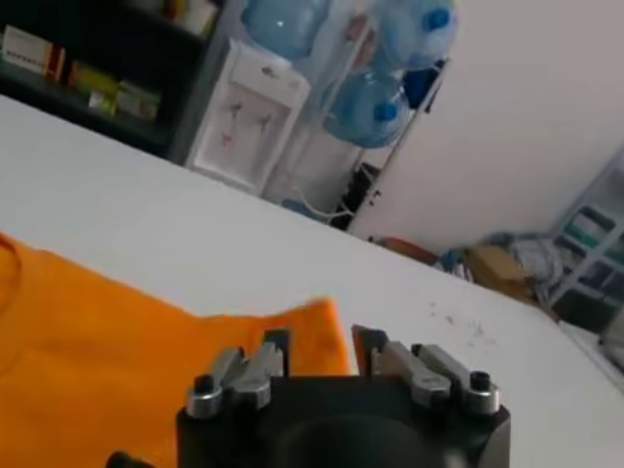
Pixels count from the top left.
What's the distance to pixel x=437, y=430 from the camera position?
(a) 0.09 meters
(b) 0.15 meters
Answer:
b
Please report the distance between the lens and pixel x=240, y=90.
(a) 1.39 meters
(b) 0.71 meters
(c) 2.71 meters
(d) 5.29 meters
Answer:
a
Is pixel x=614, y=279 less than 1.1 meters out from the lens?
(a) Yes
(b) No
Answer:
b
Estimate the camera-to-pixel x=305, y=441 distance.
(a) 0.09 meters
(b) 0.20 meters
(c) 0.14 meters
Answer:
c
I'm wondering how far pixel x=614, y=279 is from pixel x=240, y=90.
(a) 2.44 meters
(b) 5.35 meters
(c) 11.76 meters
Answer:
a
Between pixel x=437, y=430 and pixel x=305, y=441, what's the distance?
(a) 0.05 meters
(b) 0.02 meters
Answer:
a
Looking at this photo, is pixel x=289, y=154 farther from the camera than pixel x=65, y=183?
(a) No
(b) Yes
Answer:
b
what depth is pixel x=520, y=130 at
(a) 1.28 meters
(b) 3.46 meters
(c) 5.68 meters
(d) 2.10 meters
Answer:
d
